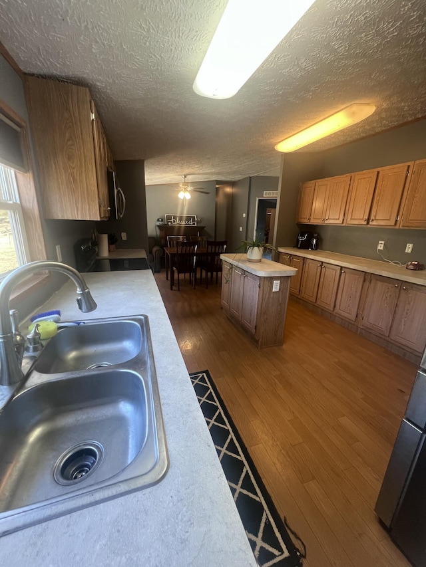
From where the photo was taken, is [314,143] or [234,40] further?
[314,143]

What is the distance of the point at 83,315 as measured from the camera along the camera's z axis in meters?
1.24

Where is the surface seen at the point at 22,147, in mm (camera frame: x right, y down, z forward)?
(-1119, -800, 1345)

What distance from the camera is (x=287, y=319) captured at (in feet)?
11.3

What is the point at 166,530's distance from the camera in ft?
1.28

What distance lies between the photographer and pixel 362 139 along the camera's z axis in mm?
3299

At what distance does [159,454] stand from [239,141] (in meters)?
3.57

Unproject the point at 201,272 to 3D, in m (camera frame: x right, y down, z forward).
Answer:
(-0.25, -0.24, 4.91)

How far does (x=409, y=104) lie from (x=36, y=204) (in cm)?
337

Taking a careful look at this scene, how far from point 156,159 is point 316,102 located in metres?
2.76

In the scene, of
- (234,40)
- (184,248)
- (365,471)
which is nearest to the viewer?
(234,40)

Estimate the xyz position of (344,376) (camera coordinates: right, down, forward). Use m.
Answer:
(1.26, 0.89, 2.19)

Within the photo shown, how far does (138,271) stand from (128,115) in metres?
1.53

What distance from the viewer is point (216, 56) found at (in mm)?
1205

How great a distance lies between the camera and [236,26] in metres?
1.02

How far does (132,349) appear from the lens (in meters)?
1.15

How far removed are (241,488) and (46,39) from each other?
2602 millimetres

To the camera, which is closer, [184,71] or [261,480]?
[261,480]

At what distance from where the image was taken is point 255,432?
1586 mm

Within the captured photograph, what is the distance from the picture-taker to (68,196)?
5.09ft

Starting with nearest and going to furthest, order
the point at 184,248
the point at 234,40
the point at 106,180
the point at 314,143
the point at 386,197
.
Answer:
the point at 234,40, the point at 106,180, the point at 386,197, the point at 314,143, the point at 184,248

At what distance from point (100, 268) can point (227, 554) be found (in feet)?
9.35

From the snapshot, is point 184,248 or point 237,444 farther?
point 184,248
